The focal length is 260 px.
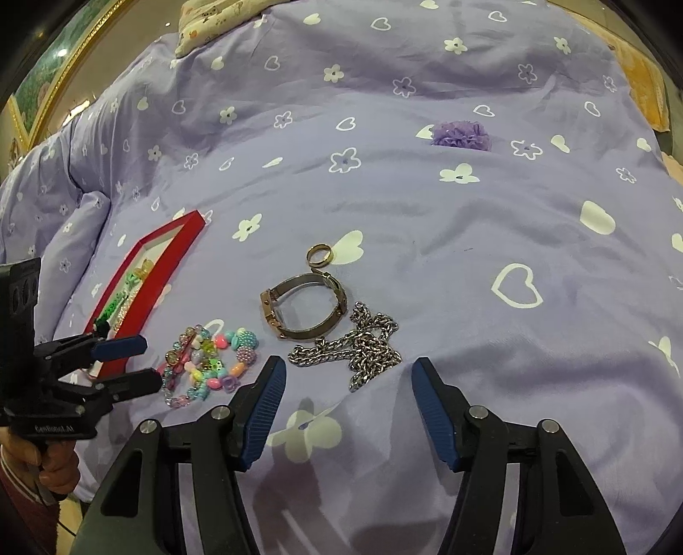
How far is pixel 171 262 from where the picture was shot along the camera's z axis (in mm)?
301

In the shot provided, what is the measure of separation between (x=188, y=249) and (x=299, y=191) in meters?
0.184

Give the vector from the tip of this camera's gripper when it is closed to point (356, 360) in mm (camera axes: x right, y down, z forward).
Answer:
(5, 4, 25)

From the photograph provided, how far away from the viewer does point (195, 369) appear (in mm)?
169

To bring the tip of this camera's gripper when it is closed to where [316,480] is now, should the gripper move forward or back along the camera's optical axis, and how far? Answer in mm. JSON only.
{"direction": "back", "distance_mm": 28}

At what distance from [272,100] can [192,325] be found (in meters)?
0.486

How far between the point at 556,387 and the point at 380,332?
0.112 m

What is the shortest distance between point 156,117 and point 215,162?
0.254 meters

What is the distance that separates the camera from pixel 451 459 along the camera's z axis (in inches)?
2.50

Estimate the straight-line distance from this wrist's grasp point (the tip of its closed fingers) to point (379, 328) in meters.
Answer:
0.041

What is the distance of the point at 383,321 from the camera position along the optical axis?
16.6 centimetres

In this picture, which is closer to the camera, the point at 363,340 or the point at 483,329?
the point at 483,329

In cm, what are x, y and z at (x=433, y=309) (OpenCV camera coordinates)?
(5.5, 1.1, 16.1)

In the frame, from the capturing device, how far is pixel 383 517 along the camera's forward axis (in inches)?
3.48

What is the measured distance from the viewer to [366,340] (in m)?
0.160

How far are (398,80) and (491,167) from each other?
11.53 inches

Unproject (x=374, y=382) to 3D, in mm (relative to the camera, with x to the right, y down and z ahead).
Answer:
(14, 45, 127)

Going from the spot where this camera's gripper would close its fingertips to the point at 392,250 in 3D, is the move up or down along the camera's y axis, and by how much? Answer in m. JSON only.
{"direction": "up", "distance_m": 0.070}

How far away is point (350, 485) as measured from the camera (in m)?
0.098

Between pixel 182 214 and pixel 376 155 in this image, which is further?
pixel 182 214

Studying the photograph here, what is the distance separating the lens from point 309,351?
0.551 feet

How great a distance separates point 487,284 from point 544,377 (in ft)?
0.244

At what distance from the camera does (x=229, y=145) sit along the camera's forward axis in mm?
468

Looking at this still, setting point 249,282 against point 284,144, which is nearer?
point 249,282

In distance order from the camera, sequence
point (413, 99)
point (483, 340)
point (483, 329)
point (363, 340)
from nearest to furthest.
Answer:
point (483, 340)
point (483, 329)
point (363, 340)
point (413, 99)

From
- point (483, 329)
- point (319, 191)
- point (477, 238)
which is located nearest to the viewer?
point (483, 329)

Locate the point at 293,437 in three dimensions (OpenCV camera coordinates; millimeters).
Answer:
(-26, 70, 112)
